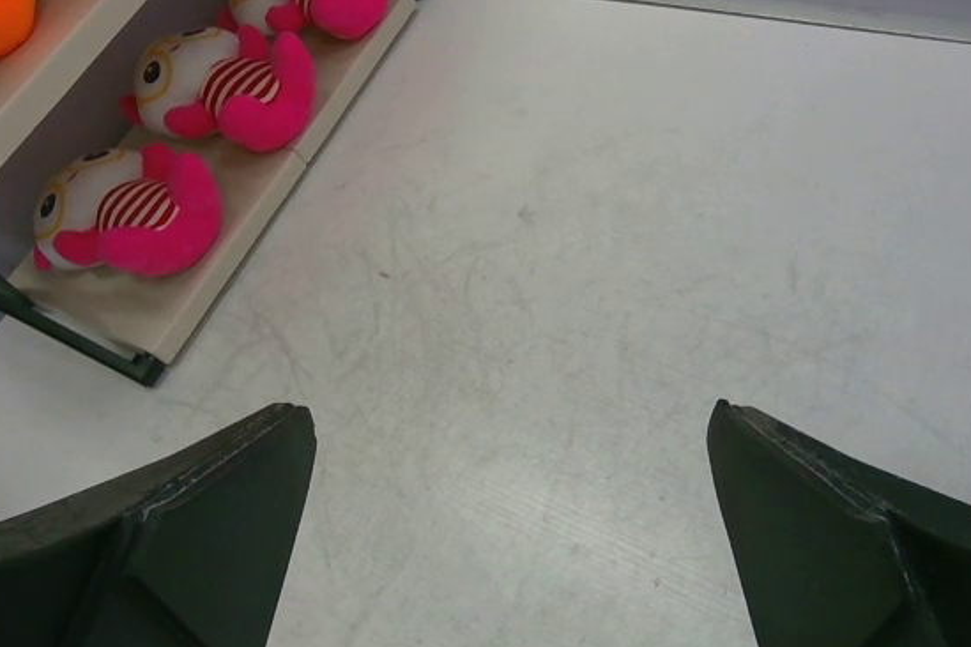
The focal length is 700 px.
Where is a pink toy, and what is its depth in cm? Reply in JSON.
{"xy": [138, 213], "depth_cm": 58.0}
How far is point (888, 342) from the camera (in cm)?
44.5
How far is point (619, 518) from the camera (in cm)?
43.9
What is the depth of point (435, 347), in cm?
54.3
